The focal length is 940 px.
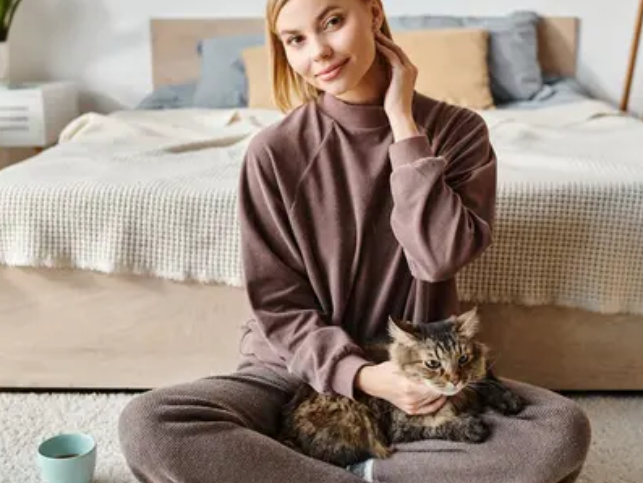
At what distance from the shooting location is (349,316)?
1.55m

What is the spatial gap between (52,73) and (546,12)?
80.1 inches

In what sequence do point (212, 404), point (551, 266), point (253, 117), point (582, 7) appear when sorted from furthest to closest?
point (582, 7), point (253, 117), point (551, 266), point (212, 404)

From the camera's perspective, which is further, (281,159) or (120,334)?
(120,334)

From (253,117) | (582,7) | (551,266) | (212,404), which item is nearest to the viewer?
(212,404)

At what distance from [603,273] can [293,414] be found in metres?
0.76

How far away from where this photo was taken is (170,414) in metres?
1.37

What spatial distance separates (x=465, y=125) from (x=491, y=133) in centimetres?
104

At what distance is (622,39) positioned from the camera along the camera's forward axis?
3800 mm

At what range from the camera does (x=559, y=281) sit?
74.6 inches

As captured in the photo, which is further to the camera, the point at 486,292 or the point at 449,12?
the point at 449,12

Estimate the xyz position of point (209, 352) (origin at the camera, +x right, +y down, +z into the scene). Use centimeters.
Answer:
(-24, 23, 199)

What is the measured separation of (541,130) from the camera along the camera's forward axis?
8.66 feet

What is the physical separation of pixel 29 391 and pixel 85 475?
0.54 m

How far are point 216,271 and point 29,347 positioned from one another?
17.9 inches

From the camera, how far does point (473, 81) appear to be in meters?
3.28

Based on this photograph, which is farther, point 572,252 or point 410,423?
point 572,252

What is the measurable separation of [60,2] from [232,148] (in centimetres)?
181

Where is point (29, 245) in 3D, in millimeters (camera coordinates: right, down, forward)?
(-595, 8, 1926)

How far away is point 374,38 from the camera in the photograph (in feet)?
4.90

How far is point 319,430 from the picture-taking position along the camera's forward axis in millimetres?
1451

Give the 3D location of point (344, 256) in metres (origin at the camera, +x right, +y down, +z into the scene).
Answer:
(0.04, 0.03, 1.54)

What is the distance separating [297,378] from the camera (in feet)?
5.15
